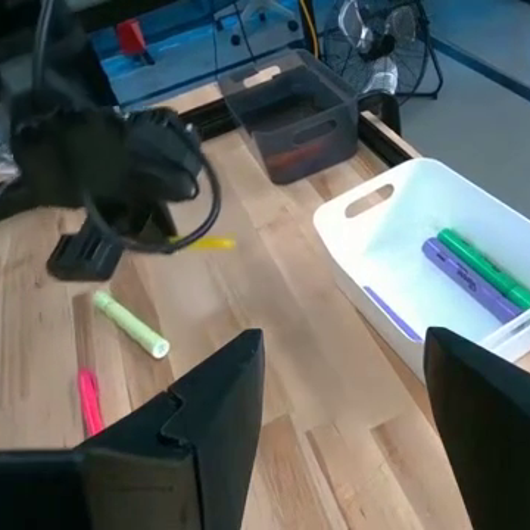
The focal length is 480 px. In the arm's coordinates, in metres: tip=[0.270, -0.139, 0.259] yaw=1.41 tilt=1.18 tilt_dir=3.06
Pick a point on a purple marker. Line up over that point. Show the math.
Purple marker: at (488, 295)
Where the gripper would land: below the picture
Gap right in the picture ≈ 0.103 m
Gap up in the picture ≈ 0.215 m
Picture right, in the arm's axes = (cos(yaw), sin(yaw)) = (cos(1.41), sin(1.41)) = (0.160, 0.987)
Picture up, in the arm's axes = (-sin(yaw), cos(yaw)) = (-0.987, 0.160)
Move = gap right × picture right + gap up × picture up = 0.103 × (0.160, 0.987) + 0.215 × (-0.987, 0.160) = (-0.196, 0.136) m
Target = tip + move = (0.270, -0.139) + (-0.196, 0.136) = (0.074, -0.003) m
Length of the move = √((-0.196)² + 0.136²) = 0.239 m
Lined up before moving (within 0.02 m)? 0.239 ≥ 0.02, so no
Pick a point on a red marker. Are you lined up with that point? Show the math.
Red marker: at (87, 384)
Where the gripper would land: below the picture
Gap right in the picture ≈ -0.269 m
Gap up in the picture ≈ 0.177 m
Picture right, in the arm's axes = (cos(yaw), sin(yaw)) = (cos(1.41), sin(1.41)) = (0.160, 0.987)
Picture up, in the arm's axes = (-sin(yaw), cos(yaw)) = (-0.987, 0.160)
Move = gap right × picture right + gap up × picture up = -0.269 × (0.160, 0.987) + 0.177 × (-0.987, 0.160) = (-0.218, -0.237) m
Target = tip + move = (0.270, -0.139) + (-0.218, -0.237) = (0.052, -0.376) m
Length of the move = √((-0.218)² + (-0.237)²) = 0.322 m
Lined up (within 0.02 m)? 0.322 ≥ 0.02, so no
